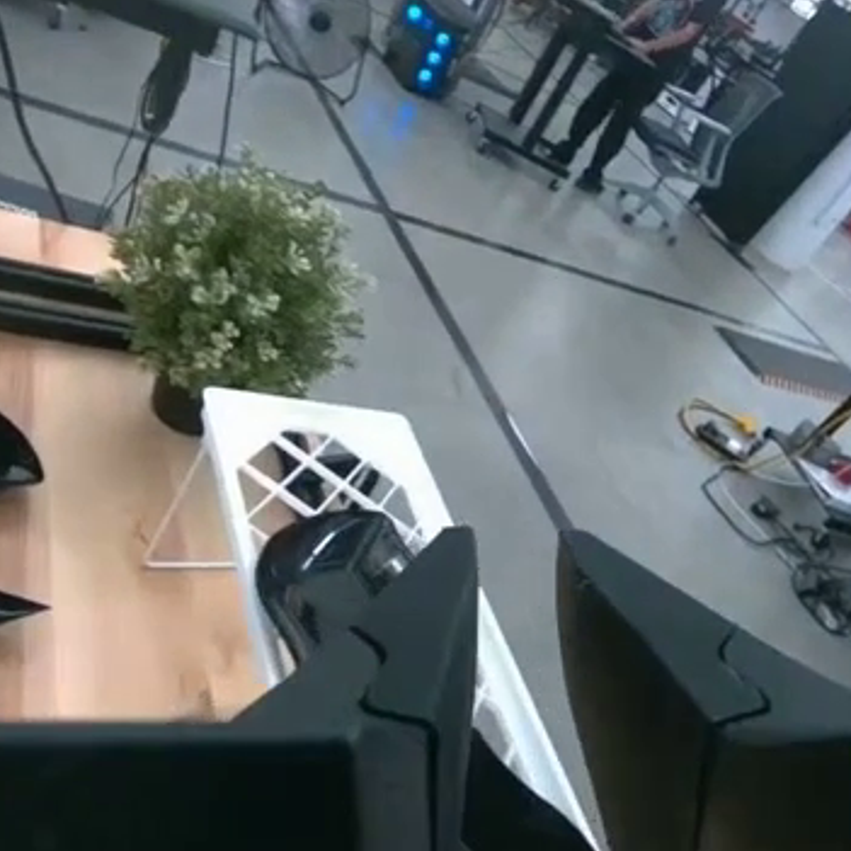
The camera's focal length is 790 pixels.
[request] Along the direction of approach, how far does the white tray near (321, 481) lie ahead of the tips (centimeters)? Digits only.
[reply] 31.8
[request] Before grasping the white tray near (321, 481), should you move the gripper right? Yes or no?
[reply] No
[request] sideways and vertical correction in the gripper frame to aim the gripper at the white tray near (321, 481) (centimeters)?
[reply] left: 8.1, down: 13.5
